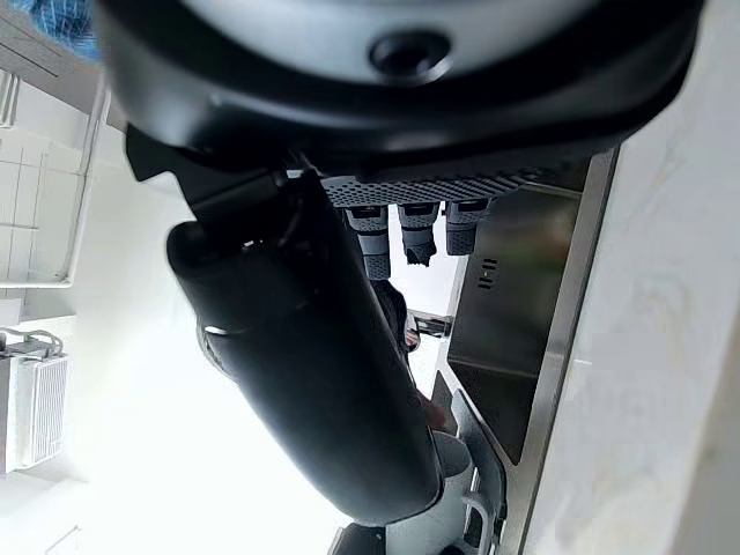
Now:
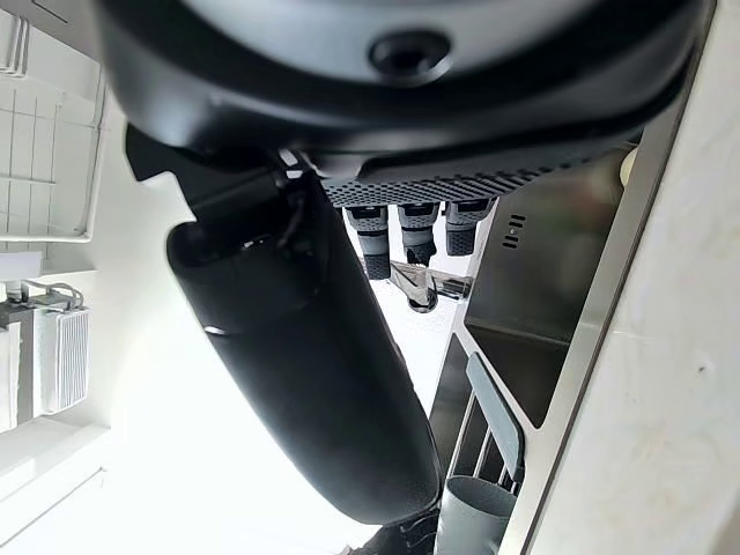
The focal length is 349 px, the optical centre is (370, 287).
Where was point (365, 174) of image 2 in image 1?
on the gripper
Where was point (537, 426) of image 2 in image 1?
[514, 462]
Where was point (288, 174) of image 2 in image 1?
on the gripper
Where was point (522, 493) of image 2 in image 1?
[505, 530]
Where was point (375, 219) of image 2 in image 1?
on the gripper
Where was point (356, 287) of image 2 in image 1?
on the gripper
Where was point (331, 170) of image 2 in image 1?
on the gripper
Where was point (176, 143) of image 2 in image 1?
on the gripper
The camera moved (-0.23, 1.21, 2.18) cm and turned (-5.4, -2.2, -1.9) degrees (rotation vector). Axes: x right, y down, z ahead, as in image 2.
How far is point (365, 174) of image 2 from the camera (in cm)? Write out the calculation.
Same point in image 1: it moves with the camera, so can't triangulate
Depth by eye ≈ 6.1 cm
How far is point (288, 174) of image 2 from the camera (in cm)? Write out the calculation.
Same point in image 1: it moves with the camera, so can't triangulate
Depth by eye ≈ 5.9 cm
